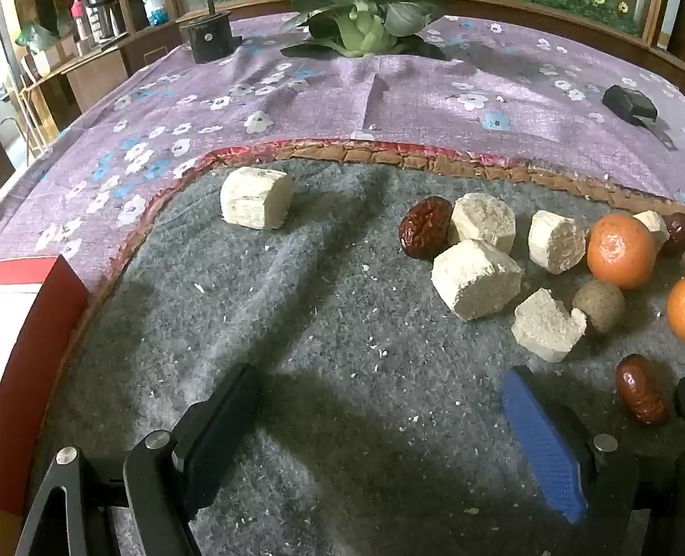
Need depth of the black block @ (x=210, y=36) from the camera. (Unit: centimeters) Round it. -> It's roughly 36 cm from the lens.
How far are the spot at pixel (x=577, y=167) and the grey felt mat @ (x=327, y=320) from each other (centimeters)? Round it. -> Approximately 18 cm.
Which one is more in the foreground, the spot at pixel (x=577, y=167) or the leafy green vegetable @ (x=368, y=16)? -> The spot at pixel (x=577, y=167) is closer to the camera.
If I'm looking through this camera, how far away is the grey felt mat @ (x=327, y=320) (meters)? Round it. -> 0.13 m or so.
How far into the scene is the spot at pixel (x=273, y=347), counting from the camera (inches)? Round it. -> Maybe 5 in.
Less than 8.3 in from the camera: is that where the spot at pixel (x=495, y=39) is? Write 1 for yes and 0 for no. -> 0
